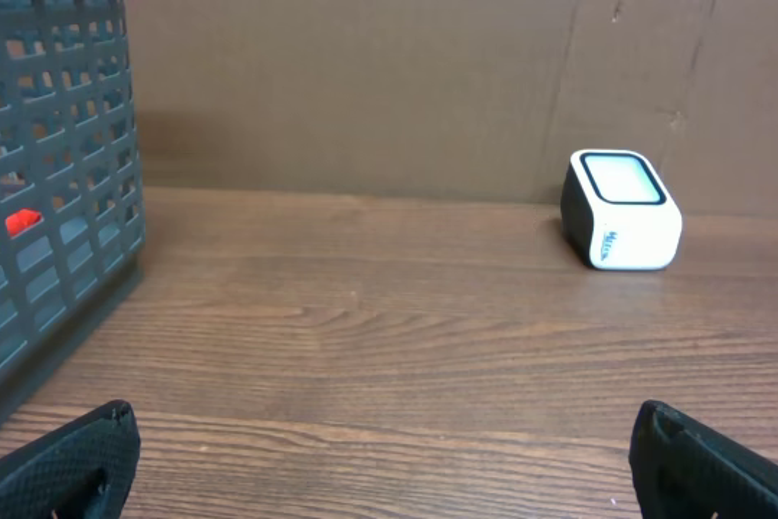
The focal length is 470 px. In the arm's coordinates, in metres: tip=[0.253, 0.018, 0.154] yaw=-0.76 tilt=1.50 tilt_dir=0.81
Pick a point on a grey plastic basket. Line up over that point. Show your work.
Grey plastic basket: at (25, 117)
Going straight down, the gripper lands: below the picture
Error right in the picture ≈ -0.199 m
Error up in the picture ≈ 0.200 m
Picture right, in the arm's axes = (cos(yaw), sin(yaw)) = (cos(-0.76), sin(-0.76)) = (0.725, -0.689)
Picture up, in the arm's axes = (-sin(yaw), cos(yaw)) = (0.689, 0.725)
Move = error right × picture right + error up × picture up = -0.199 × (0.725, -0.689) + 0.200 × (0.689, 0.725) = (-0.006, 0.282) m
Goal = tip + move = (0.253, 0.018) + (-0.006, 0.282) = (0.247, 0.300) m
Length of the move = √((-0.006)² + 0.282²) = 0.282 m
Lined up before moving (within 0.02 m)? 0.282 ≥ 0.02, so no
